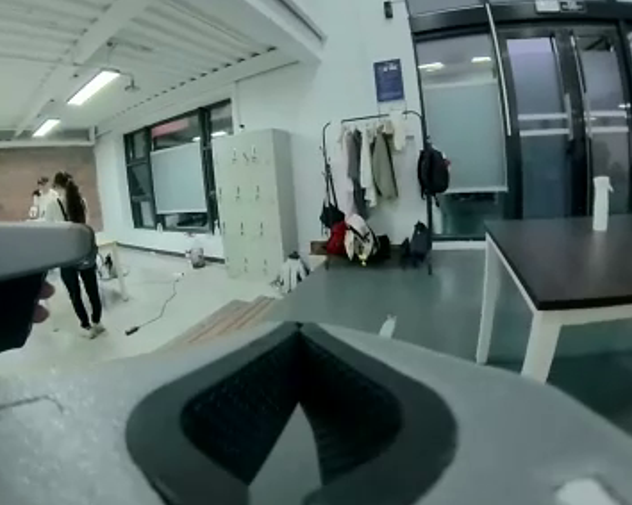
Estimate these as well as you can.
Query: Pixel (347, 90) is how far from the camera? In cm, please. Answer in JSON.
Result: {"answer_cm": 266.9}
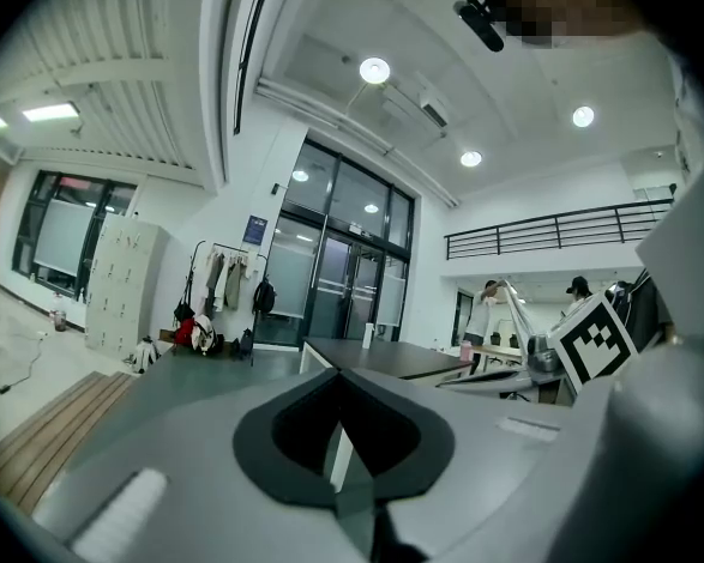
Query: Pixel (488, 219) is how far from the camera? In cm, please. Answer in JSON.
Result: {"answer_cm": 463.1}
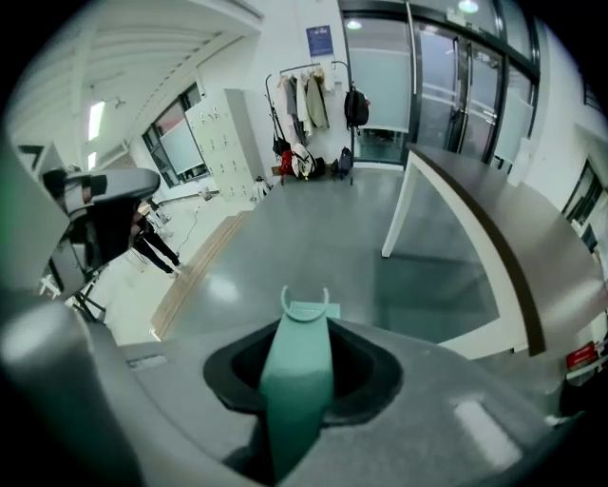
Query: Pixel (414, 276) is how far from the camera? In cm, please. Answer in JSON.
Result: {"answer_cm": 84.5}
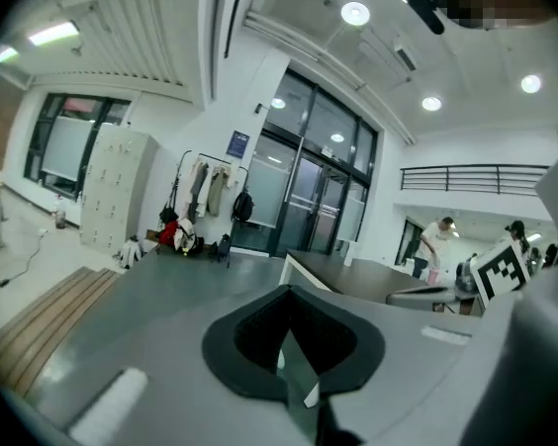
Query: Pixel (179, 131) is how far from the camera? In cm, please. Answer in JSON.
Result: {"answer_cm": 199.4}
